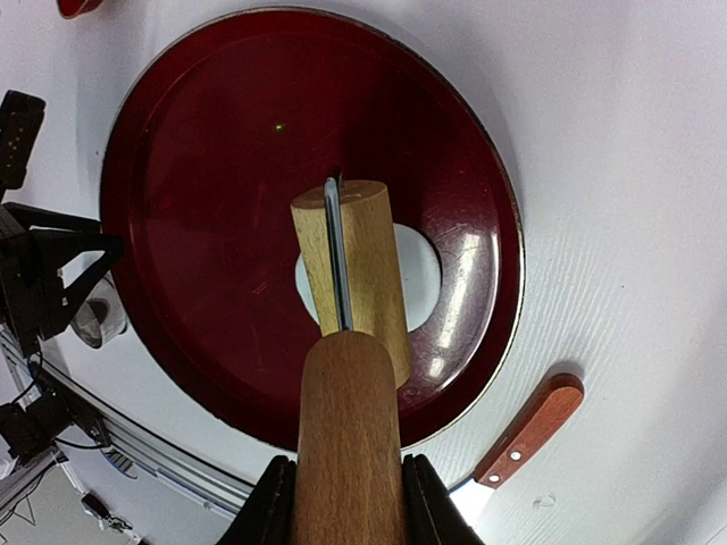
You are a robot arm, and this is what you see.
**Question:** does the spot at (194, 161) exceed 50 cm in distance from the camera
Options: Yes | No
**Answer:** No

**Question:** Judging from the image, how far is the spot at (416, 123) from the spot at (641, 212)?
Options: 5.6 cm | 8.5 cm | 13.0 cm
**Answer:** 13.0 cm

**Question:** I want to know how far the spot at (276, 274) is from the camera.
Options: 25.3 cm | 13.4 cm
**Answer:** 25.3 cm

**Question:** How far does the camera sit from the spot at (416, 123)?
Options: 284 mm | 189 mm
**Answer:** 189 mm

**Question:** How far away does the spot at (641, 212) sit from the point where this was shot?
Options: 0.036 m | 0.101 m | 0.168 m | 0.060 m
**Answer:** 0.168 m

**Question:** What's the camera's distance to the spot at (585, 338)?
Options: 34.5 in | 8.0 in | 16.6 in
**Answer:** 8.0 in

